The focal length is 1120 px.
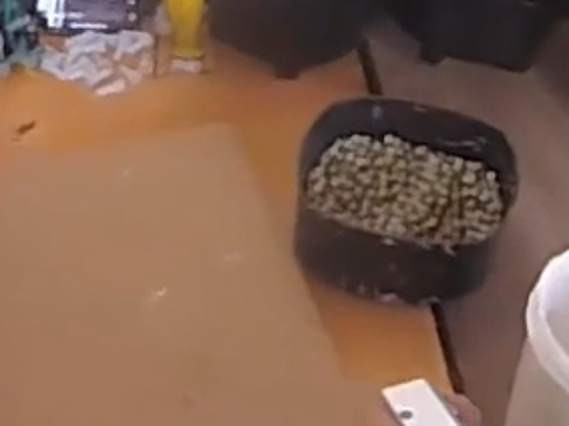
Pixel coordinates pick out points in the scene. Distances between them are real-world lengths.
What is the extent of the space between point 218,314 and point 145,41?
26.7 centimetres

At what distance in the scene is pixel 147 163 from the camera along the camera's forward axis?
69.5 centimetres

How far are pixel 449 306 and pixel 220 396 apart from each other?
5.68 inches

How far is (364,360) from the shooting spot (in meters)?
0.585

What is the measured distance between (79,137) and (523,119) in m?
0.299

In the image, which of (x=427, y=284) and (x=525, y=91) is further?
(x=525, y=91)

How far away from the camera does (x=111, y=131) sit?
0.719m

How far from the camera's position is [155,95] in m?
0.751

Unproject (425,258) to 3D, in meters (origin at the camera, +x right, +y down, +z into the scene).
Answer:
(0.073, 0.023, 0.591)

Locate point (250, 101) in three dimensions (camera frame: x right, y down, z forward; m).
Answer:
(-0.023, -0.074, 0.747)

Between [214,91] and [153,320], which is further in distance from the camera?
[214,91]

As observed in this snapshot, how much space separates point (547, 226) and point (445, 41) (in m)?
0.153

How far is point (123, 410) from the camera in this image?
1.817ft

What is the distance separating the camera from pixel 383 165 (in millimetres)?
673

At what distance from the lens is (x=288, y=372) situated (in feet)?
1.884

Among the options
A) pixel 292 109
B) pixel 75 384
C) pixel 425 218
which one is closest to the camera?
pixel 75 384

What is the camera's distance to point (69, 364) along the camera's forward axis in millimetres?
576

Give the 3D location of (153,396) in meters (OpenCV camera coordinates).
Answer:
(-0.065, 0.091, 0.560)

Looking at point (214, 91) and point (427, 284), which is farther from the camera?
point (214, 91)

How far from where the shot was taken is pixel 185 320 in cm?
59.6

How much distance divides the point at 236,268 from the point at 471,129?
16.3cm

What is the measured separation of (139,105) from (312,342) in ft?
0.765

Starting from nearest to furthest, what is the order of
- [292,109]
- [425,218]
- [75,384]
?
[75,384], [425,218], [292,109]
